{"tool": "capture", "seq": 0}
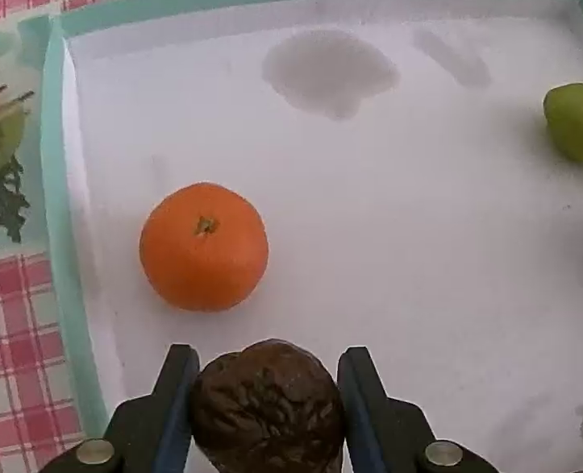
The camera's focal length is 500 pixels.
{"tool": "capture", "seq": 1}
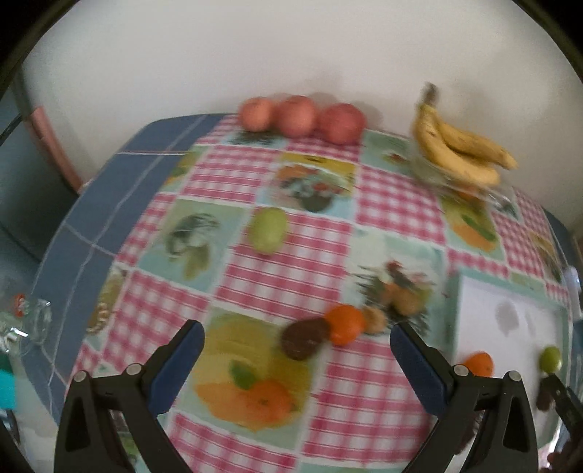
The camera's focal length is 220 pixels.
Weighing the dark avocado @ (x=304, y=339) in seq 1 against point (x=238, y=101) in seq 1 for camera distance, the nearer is the dark avocado @ (x=304, y=339) in seq 1.
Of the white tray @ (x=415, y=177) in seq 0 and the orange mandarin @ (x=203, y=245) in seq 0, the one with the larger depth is the white tray.
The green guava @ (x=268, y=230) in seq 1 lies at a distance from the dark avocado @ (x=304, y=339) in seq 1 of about 10.5cm.
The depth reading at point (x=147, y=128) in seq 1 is 43.2cm.
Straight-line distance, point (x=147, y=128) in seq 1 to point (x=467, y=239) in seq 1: 73.3cm.
